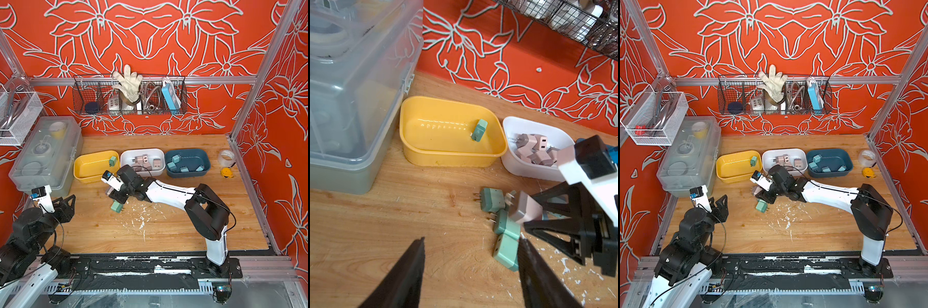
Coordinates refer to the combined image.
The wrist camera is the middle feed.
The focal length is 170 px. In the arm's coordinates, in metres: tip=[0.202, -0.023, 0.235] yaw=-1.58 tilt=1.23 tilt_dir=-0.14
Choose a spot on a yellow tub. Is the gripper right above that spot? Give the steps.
Yellow tub: pixel (449, 157)
Spot straight below the gripper: (419, 290)
Gap right in the picture ≈ 0.017 m
Gap up in the picture ≈ 0.199 m
Picture right, in the arm's axes = (cos(yaw), sin(yaw)) = (cos(-1.58), sin(-1.58)) = (-0.009, -1.000)
Picture up, in the arm's axes = (-sin(yaw), cos(yaw)) = (1.000, -0.009)
Move = gap right × picture right + gap up × picture up = 0.017 × (-0.009, -1.000) + 0.199 × (1.000, -0.009) = (0.199, -0.019) m
New position = tip + move = (0.202, -0.023) + (0.199, -0.019) = (0.401, -0.042) m
Length of the move = √(0.199² + (-0.019)²) = 0.200 m
Lined up (within 0.02 m)? 0.200 ≥ 0.02, so no
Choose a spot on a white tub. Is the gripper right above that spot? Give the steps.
White tub: pixel (524, 168)
Spot straight below the gripper: (419, 290)
Gap right in the picture ≈ 0.201 m
Gap up in the picture ≈ 0.217 m
Picture right, in the arm's axes = (cos(yaw), sin(yaw)) = (cos(-1.58), sin(-1.58)) = (-0.009, -1.000)
Picture up, in the arm's axes = (-sin(yaw), cos(yaw)) = (1.000, -0.009)
Move = gap right × picture right + gap up × picture up = 0.201 × (-0.009, -1.000) + 0.217 × (1.000, -0.009) = (0.215, -0.203) m
New position = tip + move = (0.202, -0.023) + (0.215, -0.203) = (0.417, -0.226) m
Length of the move = √(0.215² + (-0.203)²) = 0.296 m
Lined up (within 0.02 m)? 0.296 ≥ 0.02, so no
